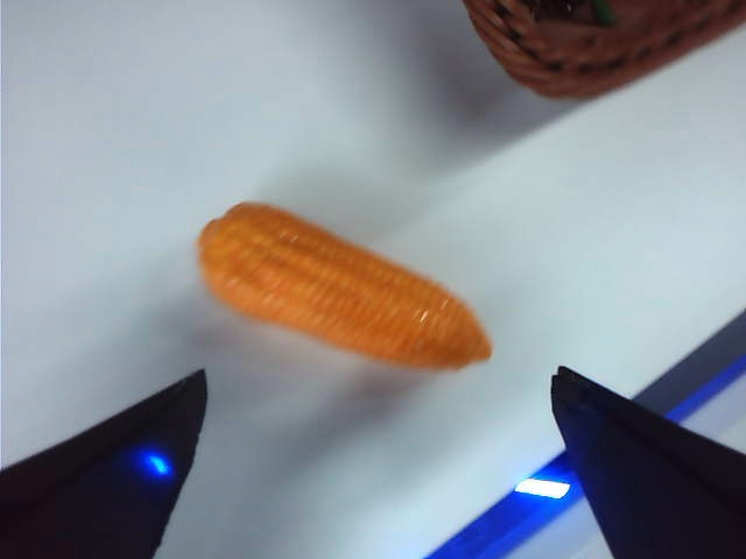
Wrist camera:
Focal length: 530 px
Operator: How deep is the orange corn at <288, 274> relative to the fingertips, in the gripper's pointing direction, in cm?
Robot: 8.6 cm
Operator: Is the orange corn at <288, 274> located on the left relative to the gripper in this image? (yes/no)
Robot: yes
